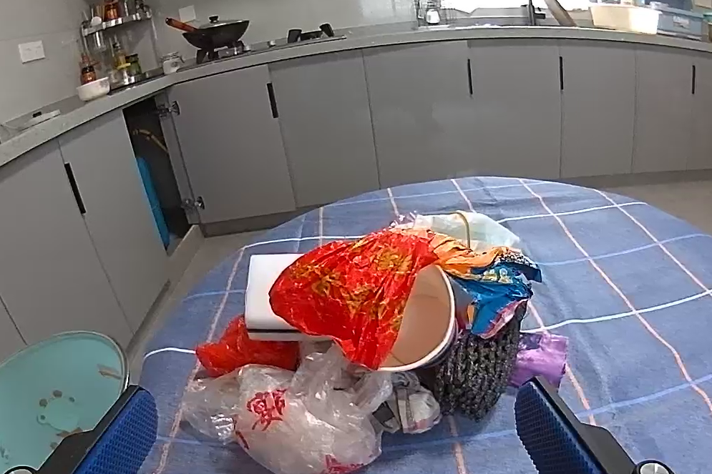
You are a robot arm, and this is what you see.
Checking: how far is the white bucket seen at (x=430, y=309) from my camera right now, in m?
Roughly 0.22 m.
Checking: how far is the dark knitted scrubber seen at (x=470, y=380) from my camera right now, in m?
Roughly 0.23 m.
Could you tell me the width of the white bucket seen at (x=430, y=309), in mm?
Roughly 28 mm.
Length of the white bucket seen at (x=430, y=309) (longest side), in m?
Roughly 0.05 m.
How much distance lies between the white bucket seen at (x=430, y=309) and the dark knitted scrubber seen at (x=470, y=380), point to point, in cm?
Roughly 5 cm.
